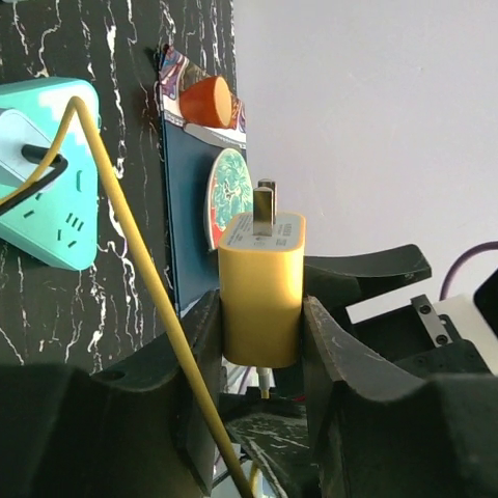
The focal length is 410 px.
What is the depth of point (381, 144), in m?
0.756
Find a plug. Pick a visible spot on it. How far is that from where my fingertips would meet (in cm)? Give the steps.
Where the fingertips would meet: at (263, 305), depth ~ 14.9 cm
Plug: at (261, 244), depth ~ 12.4 cm
Forward = object depth - fingertip depth = 12.4 - 14.9 = -2.5 cm
Right of the fingertips ~ 0.0 cm
Down from the fingertips ~ -2.2 cm
Distance = sqrt(forward**2 + right**2 + down**2) = sqrt((-2.5)**2 + 0.0**2 + (-2.2)**2) = 3.3 cm
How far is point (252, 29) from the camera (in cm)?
78.8
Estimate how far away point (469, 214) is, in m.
0.731
